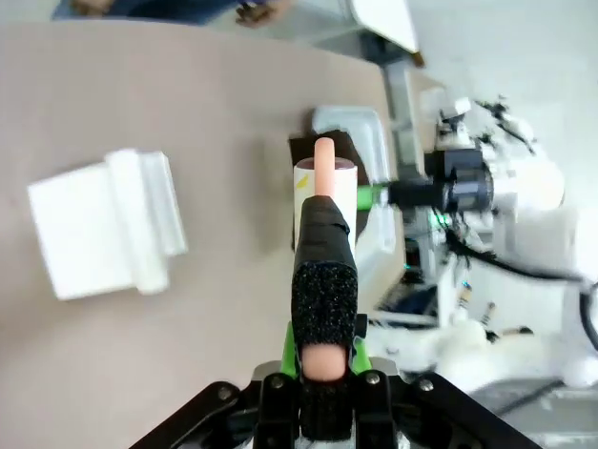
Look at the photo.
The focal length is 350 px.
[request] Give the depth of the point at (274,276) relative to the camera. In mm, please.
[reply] 505 mm
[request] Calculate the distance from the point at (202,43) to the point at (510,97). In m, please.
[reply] 3.482 m
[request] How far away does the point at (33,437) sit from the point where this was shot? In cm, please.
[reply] 20.5 cm
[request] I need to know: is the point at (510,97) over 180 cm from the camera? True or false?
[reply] true
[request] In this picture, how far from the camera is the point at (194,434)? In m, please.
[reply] 0.074 m
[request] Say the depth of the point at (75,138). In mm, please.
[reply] 268 mm
